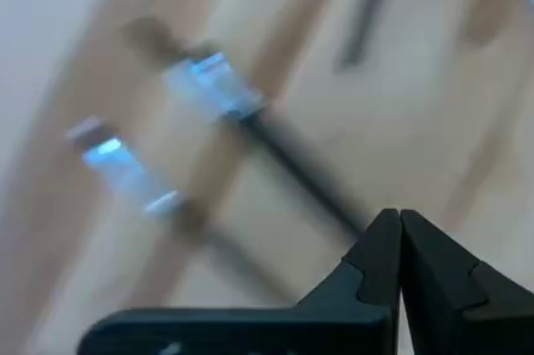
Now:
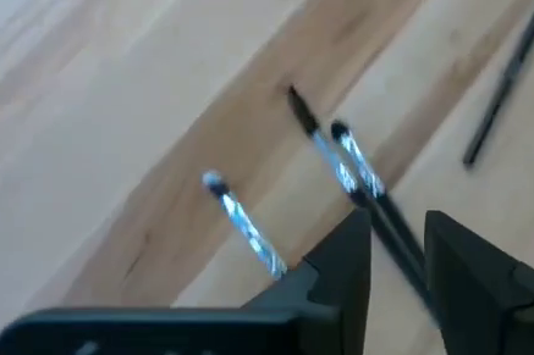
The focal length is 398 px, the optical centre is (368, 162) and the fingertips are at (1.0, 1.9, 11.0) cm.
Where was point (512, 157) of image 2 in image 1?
[402, 45]
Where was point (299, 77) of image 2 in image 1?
[153, 3]
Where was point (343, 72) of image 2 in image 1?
out of view
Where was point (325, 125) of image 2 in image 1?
[192, 47]
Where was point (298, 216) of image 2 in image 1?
[182, 147]
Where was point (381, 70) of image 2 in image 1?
out of view
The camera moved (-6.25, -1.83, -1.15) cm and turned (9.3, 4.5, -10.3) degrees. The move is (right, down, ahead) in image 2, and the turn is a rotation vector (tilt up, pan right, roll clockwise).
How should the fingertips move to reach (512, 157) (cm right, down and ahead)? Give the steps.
In image 1: (402, 45)
Lens distortion: small
Corrected for the turn = (402, 45) rotated by (-9.3, -4.5, 10.3) degrees = (384, 117)
Shift in x = 384 - 512 = -128 px
Pixels from centre = 384 - 368 = 16 px
Depth = (focal length * move right - pixels from centre * move ahead) / shift = (398 * (-6.25) - 16 * (-1.15)) / (-128) = (-2487.5 - (-18.4)) / (-128) = -2469.1 / (-128) = 19.3 cm
Right of the camera = (x - centre x) * depth / focal length = (512 - 368) * 19.3 / 398 = 7.0 cm
Down from the camera = (y - centre y) * depth / focal length = (157 - 162) * 19.3 / 398 = -0.2 cm
Offset = (right, down, depth) - fingertips = (7.0, -0.2, 19.3) - (1.0, 1.9, 11.0) = (6.0, -2.1, 8.3) cm
If I closed now, would that point be between the fingertips? no
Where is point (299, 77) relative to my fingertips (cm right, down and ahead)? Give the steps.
In image 1: (153, 3)
Lens distortion: small
Corrected for the turn = (153, 3) rotated by (-9.3, -4.5, 10.3) degrees = (151, 31)
Shift in x = 151 - 299 = -148 px
Pixels from centre = 151 - 368 = -217 px
Depth = (focal length * move right - pixels from centre * move ahead) / shift = (398 * (-6.25) - (-217) * (-1.15)) / (-148) = (-2487.5 - 249.55) / (-148) = -2737.05 / (-148) = 18.5 cm
Right of the camera = (x - centre x) * depth / focal length = (299 - 368) * 18.5 / 398 = -3.2 cm
Down from the camera = (y - centre y) * depth / focal length = (77 - 162) * 18.5 / 398 = -4.0 cm
Offset = (right, down, depth) - fingertips = (-3.2, -4.0, 18.5) - (1.0, 1.9, 11.0) = (-4.2, -5.9, 7.5) cm
If I closed now, would that point be between the fingertips? no
